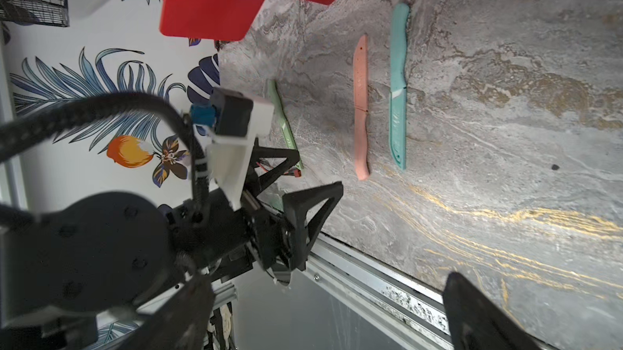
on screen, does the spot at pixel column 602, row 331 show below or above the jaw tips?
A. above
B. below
B.

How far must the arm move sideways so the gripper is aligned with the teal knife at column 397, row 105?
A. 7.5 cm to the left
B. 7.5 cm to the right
B.

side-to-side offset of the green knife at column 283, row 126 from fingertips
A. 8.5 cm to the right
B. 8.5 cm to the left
B.

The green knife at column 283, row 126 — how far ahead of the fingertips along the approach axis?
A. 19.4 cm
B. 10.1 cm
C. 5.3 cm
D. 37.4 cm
D.

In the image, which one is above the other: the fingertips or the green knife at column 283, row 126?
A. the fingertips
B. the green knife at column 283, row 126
B.

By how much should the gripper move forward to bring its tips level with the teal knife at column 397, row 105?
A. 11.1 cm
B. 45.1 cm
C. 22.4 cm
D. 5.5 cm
C.

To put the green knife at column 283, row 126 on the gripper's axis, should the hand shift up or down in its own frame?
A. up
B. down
B.

